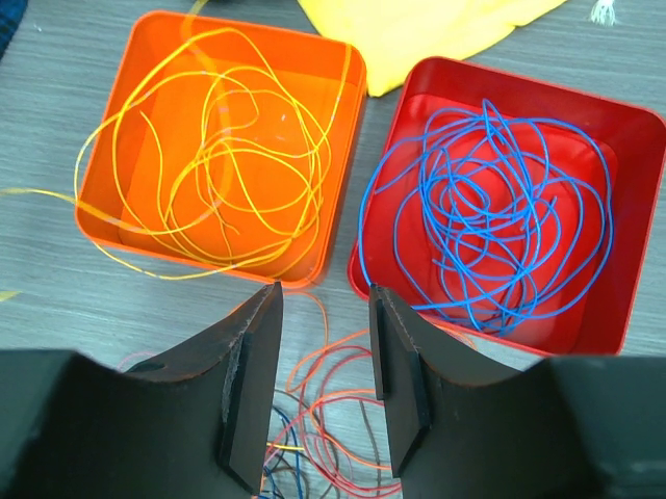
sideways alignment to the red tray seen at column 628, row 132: Right by 22.2 cm
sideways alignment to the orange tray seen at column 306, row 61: Left by 2.1 cm
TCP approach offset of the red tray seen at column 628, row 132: 18.0 cm
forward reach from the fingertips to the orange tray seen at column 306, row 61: 24.8 cm
